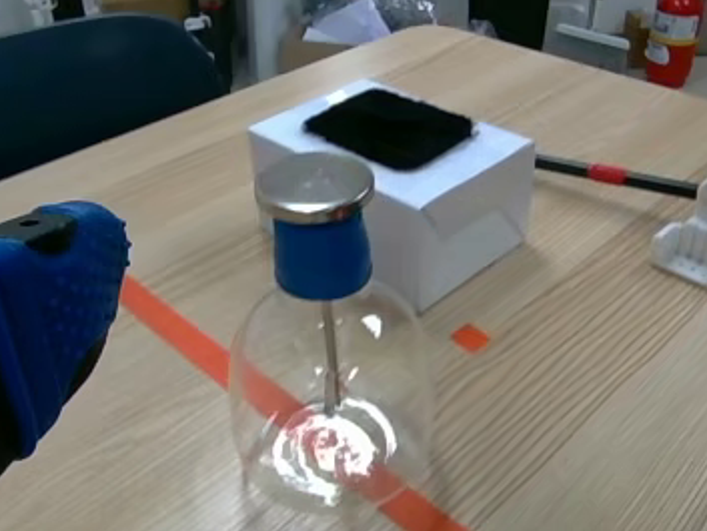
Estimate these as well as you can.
[request] Hey, which is nearer the camera, the spot at pixel (529, 489) or the spot at pixel (695, 137)? Answer in a sentence.
[reply] Depth-wise, of the spot at pixel (529, 489) and the spot at pixel (695, 137), the nearer is the spot at pixel (529, 489).
[request] Estimate depth: the spot at pixel (263, 5). Answer in a sentence.
[reply] The distance from the camera to the spot at pixel (263, 5) is 2480mm.
[request] Estimate depth: the spot at pixel (29, 195). Answer in a sentence.
[reply] The camera sees the spot at pixel (29, 195) at a depth of 611mm.
[request] So how far away from us is the spot at pixel (215, 133) in this picture? Answer in a sentence.
[reply] The spot at pixel (215, 133) appears at a camera distance of 698mm.
[request] How far does the spot at pixel (261, 441) lie from the point of view of this shot? Answer in a sentence.
[reply] The range from the camera to the spot at pixel (261, 441) is 340mm.
